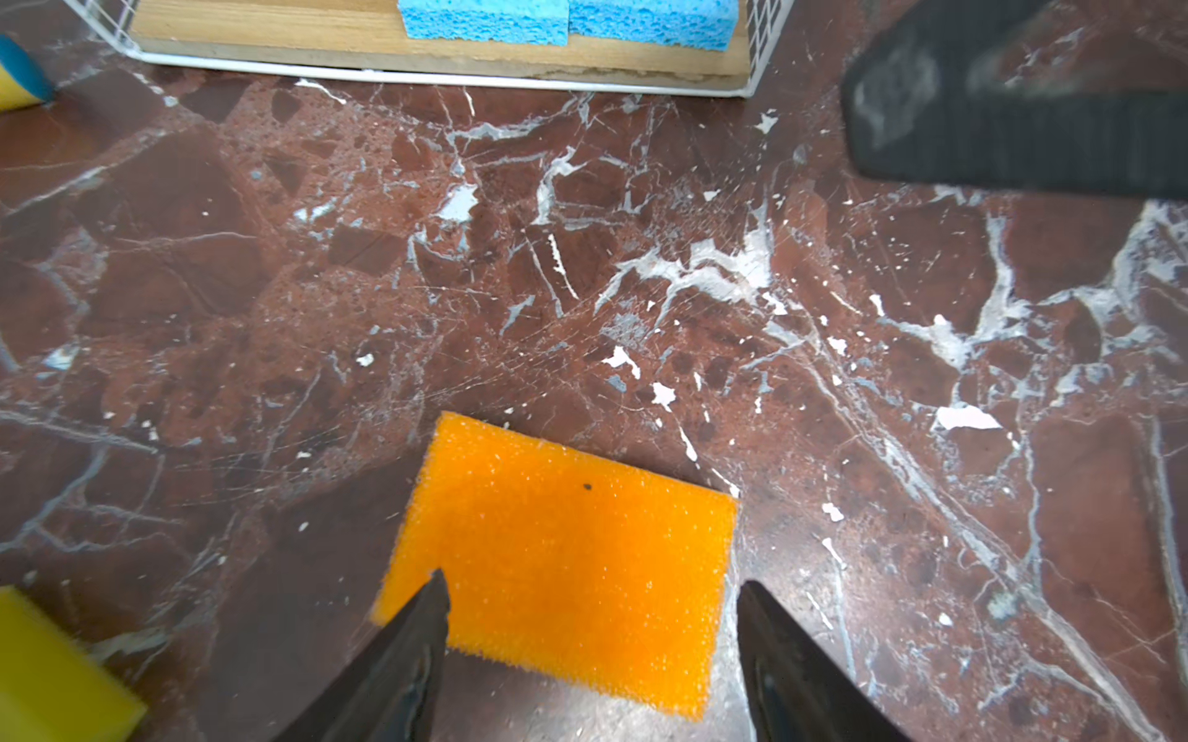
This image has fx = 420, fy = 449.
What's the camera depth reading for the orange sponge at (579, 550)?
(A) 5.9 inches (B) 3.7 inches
(A)
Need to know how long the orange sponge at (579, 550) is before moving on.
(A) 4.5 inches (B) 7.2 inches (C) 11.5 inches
(A)
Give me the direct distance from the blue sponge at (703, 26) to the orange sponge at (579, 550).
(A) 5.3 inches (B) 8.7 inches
(B)
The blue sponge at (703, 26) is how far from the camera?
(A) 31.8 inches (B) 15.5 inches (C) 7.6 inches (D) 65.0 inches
(C)
